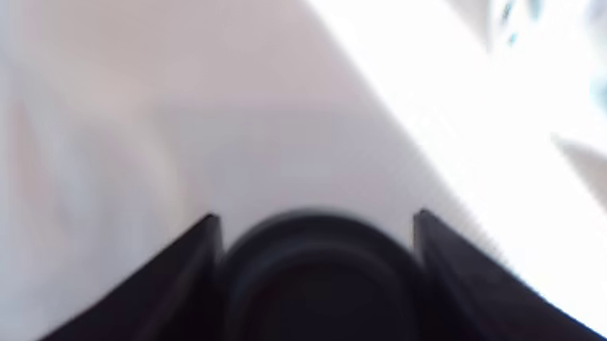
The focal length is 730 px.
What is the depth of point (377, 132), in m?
0.170
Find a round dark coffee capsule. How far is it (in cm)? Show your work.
Location: (321, 333)
Edge pixels: (214, 332), (427, 332)
Apparent size = 427 - 214 = 213 px
True size ≈ 3.1 cm
Depth = focal length × true size / apparent size = 730 × 3.1 / 213 = 10.6 cm
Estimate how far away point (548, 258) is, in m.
0.178
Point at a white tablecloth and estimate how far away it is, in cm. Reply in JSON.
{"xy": [169, 4], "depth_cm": 16.3}
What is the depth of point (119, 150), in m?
0.164
